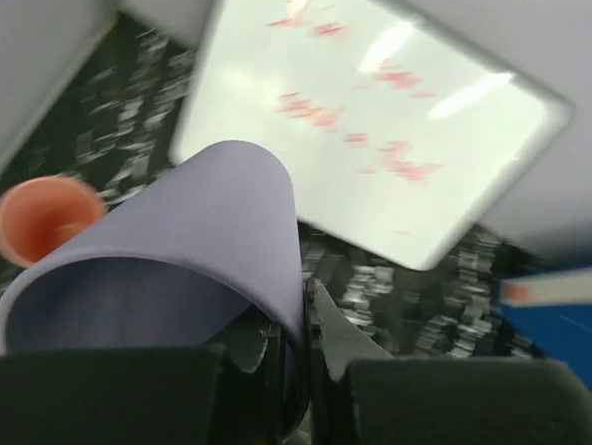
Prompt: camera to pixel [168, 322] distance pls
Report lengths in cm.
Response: 15.3 centimeters

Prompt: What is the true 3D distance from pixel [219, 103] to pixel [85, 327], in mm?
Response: 407 millimeters

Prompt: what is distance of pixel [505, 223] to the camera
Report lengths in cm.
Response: 71.8 centimeters

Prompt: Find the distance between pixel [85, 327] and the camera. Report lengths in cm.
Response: 12.5 centimeters

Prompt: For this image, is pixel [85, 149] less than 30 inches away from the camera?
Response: yes

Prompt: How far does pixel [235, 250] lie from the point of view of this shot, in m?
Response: 0.098 meters

